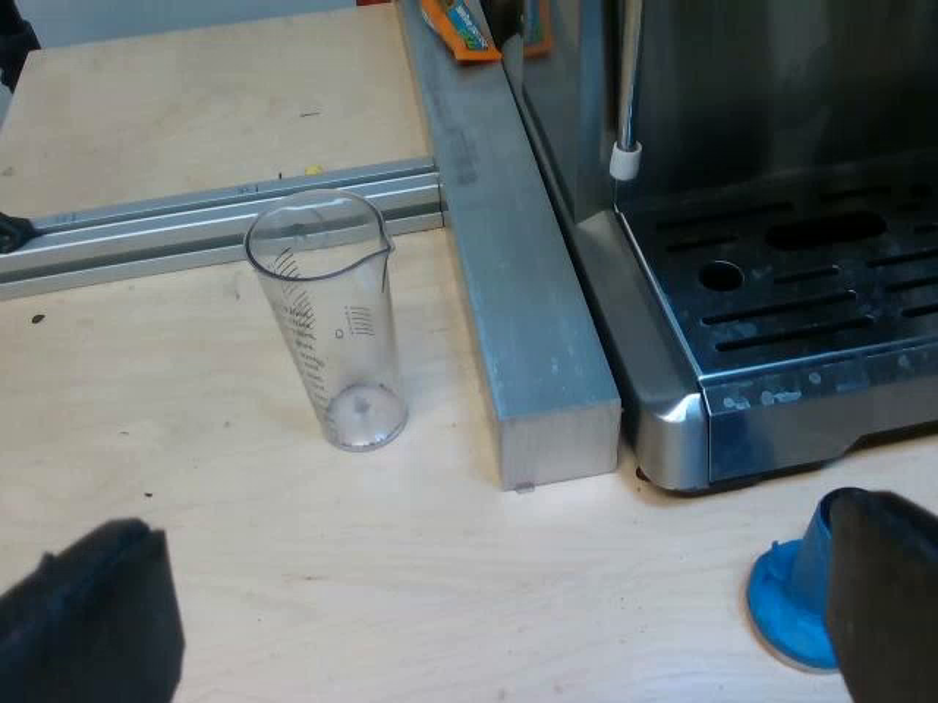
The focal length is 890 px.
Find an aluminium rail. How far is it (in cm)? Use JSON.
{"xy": [220, 221], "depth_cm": 48.7}
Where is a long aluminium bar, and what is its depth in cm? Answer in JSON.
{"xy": [521, 279], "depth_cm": 40.5}
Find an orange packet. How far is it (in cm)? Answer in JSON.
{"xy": [462, 28], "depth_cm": 53.2}
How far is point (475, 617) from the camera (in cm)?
35.3
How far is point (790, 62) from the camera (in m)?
0.39
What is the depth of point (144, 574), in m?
0.11
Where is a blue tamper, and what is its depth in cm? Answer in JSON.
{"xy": [786, 592], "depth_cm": 32.9}
